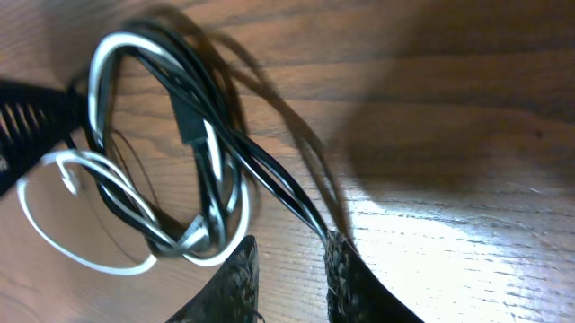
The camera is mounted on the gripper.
1. the depth at the point at (87, 154)?
[A] 103 mm
[B] 212 mm
[C] 438 mm
B
2. What's the camera's distance to the point at (491, 266)?
[A] 51 mm
[B] 97 mm
B
3. How far does the point at (442, 297) lie from the point of view of this shot?
[A] 462 mm
[B] 53 mm
[C] 224 mm
[D] 109 mm
D
4. Depth estimate for the point at (187, 252), please.
[A] 281 mm
[B] 79 mm
[C] 184 mm
[D] 121 mm
C
5. Estimate depth: the point at (106, 190).
[A] 307 mm
[B] 213 mm
[C] 442 mm
[D] 148 mm
B
6. Who's farther from the camera here, the point at (337, 254) or the point at (358, 41)?
[A] the point at (337, 254)
[B] the point at (358, 41)
B
